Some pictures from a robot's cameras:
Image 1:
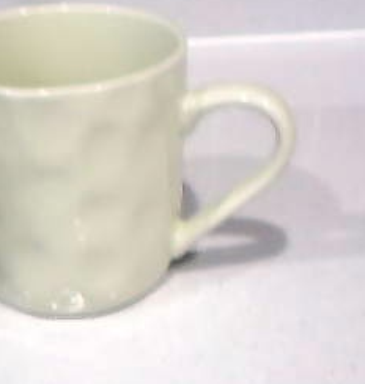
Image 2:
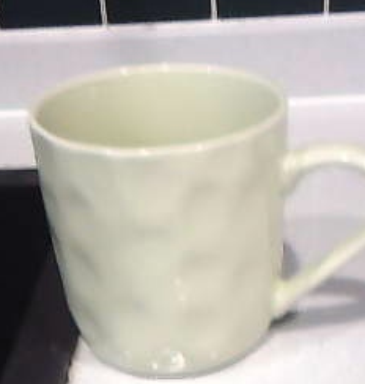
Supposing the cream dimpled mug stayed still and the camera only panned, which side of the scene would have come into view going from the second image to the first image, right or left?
right

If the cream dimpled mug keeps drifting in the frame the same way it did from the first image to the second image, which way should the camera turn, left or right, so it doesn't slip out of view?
right

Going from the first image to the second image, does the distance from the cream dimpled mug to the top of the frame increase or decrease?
increase

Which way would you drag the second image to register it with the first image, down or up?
up

